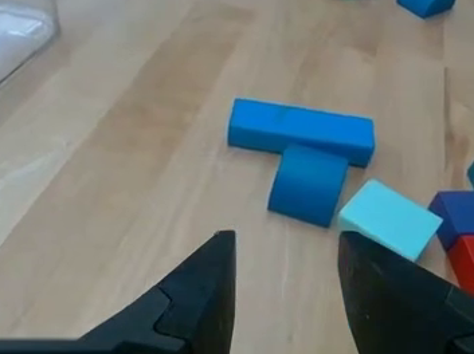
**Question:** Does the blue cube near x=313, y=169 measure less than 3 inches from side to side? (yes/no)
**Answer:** yes

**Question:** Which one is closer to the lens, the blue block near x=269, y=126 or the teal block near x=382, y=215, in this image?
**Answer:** the teal block

